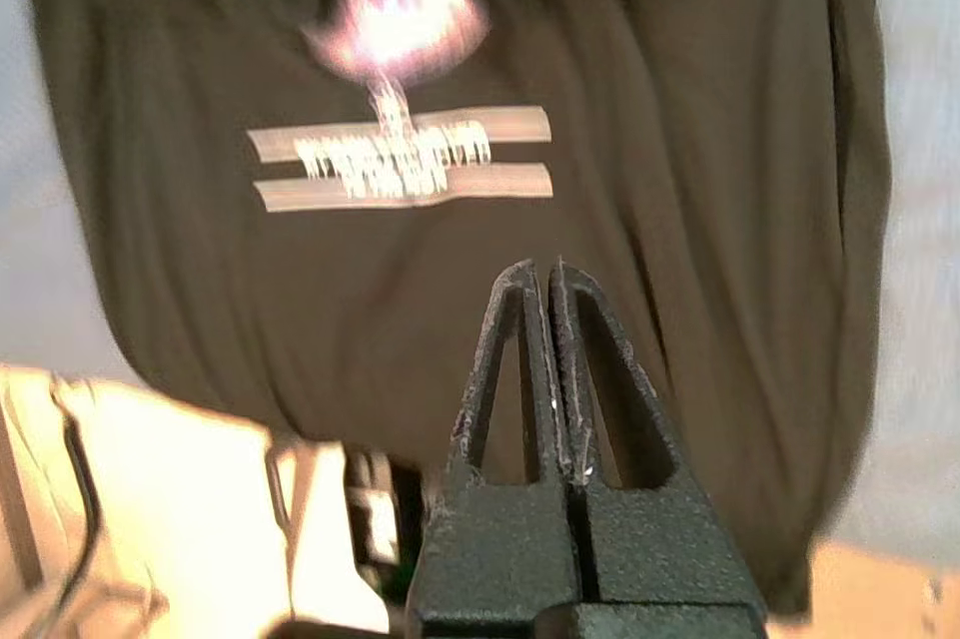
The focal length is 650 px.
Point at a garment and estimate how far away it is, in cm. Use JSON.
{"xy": [686, 43], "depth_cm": 26.9}
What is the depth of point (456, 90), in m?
0.300
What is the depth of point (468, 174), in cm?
31.2
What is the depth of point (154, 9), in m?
0.325
